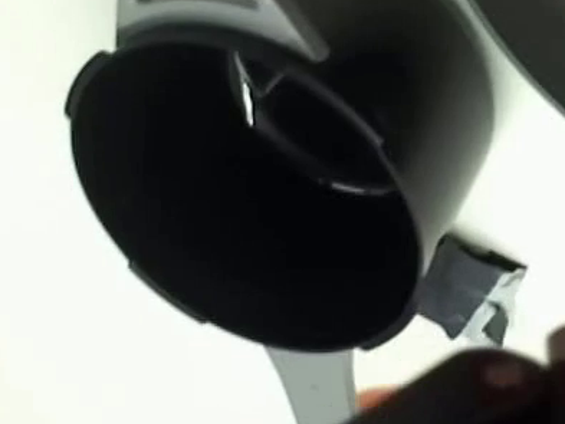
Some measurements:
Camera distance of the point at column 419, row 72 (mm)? ~306 millimetres
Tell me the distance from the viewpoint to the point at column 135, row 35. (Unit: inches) ~11.9 inches
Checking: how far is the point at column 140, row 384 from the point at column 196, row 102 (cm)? ~24.2 centimetres
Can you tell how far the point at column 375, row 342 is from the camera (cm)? ~32.2 centimetres
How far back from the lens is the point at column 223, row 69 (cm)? ~37.6 centimetres
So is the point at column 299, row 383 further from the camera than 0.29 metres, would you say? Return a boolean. true
